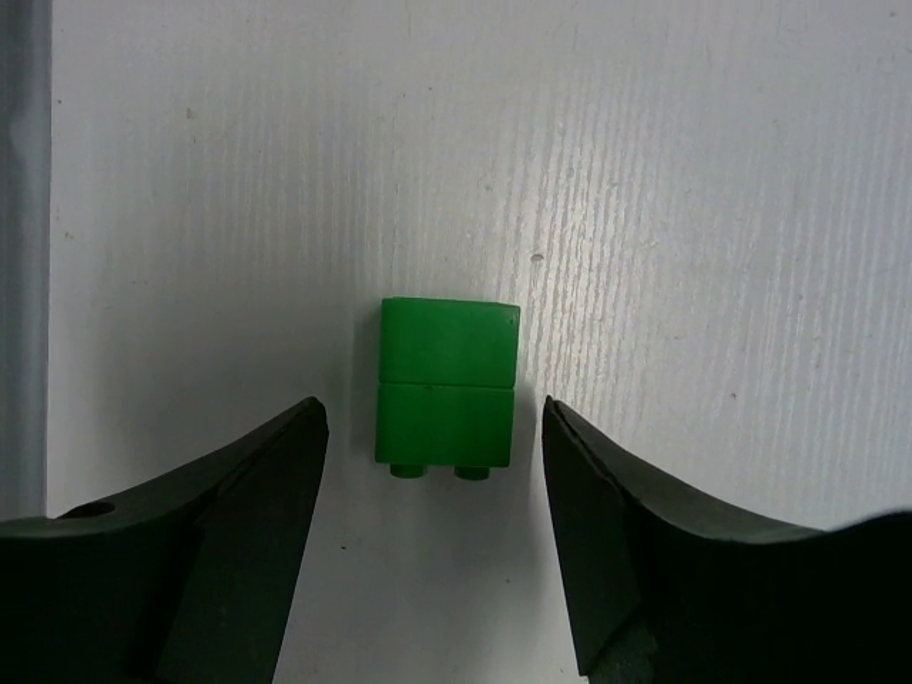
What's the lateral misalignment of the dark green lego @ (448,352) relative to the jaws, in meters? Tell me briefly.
It comes to 0.004 m right.
